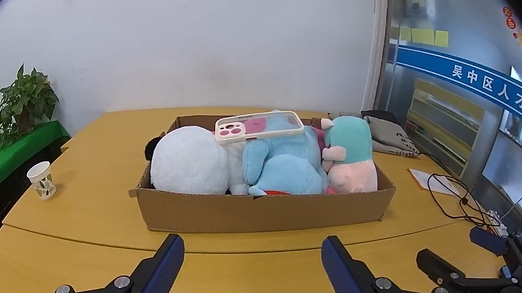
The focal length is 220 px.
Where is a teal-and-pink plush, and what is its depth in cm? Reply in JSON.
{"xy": [352, 158], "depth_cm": 34.9}
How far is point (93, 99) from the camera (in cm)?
83.8
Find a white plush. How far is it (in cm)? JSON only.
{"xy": [189, 165], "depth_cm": 30.6}
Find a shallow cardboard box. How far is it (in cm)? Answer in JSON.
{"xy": [262, 212], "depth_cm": 31.9}
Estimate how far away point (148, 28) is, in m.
0.710
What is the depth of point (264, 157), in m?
0.349
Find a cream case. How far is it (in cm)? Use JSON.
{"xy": [260, 127], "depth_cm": 35.8}
